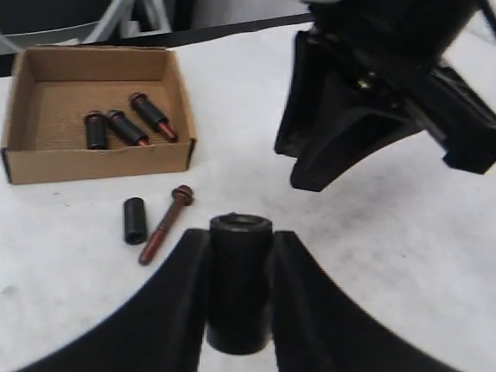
> Tell which is farther away: the sleeve or the box.
the box
> The box width? No need to be exact.
160 millimetres
